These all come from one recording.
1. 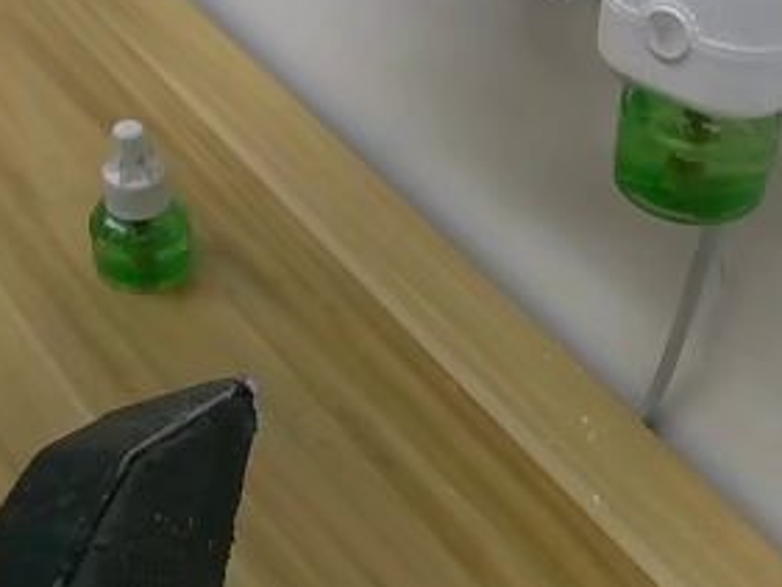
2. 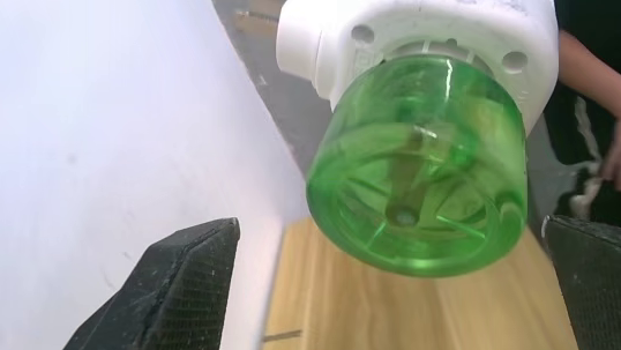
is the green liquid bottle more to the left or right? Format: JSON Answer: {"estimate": "right"}
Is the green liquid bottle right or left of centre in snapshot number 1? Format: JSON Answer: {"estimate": "left"}
